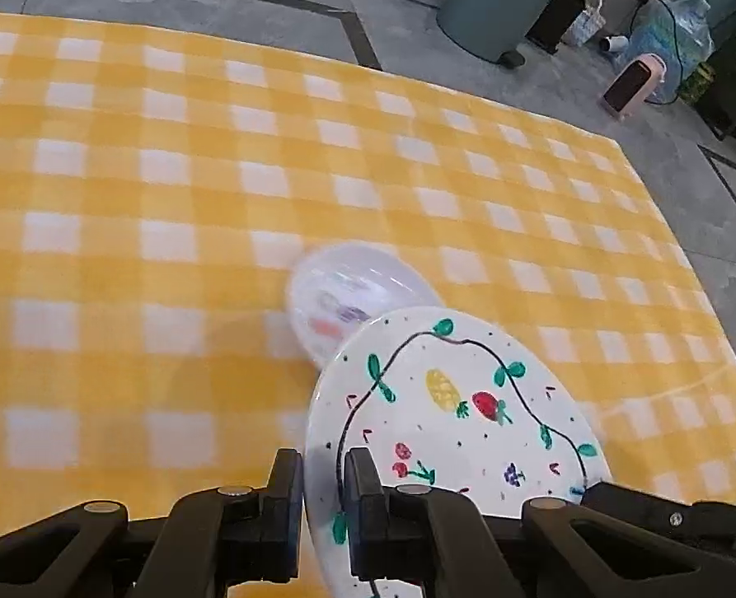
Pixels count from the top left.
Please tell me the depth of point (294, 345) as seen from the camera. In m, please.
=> 0.318 m
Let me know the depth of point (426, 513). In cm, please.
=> 9.8 cm
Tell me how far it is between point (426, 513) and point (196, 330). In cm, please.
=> 22.0 cm
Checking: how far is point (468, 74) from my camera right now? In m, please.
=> 1.539 m
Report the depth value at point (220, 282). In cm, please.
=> 31.9 cm
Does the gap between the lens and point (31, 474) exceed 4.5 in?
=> yes
